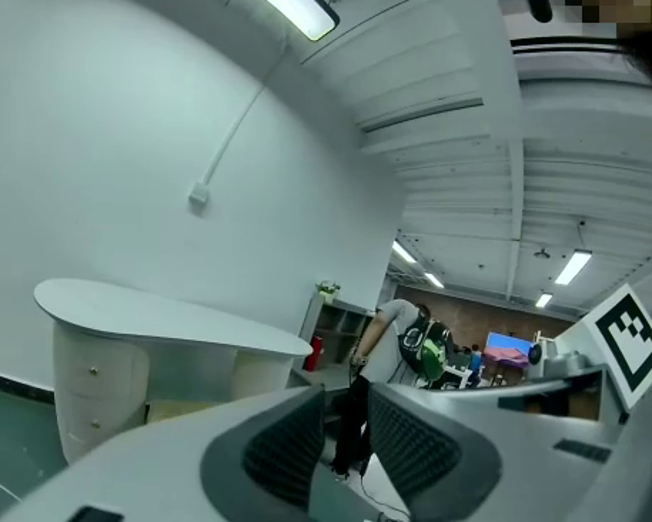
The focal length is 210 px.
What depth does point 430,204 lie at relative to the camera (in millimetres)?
2626

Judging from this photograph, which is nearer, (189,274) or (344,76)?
(189,274)

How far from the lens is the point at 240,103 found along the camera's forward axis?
3.684ft

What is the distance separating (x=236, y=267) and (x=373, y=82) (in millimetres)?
1723

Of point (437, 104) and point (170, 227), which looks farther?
point (437, 104)

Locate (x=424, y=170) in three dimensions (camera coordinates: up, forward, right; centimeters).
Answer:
(99.6, 210.7, 104.5)

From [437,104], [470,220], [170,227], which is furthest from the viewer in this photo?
[470,220]

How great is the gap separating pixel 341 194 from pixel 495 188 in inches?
65.56

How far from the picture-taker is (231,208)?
1.242 m

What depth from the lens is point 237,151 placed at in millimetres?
1196

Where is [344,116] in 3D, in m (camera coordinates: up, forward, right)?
(1.277, 1.708, 0.145)

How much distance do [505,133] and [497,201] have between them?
128.2cm

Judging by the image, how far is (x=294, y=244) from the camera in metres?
1.584

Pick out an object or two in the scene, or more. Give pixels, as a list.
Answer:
- table (157,317)

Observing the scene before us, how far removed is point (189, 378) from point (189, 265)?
0.809 m

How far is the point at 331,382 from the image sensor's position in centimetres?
157.0

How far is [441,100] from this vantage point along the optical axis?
1.315 meters

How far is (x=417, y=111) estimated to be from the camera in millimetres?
1514
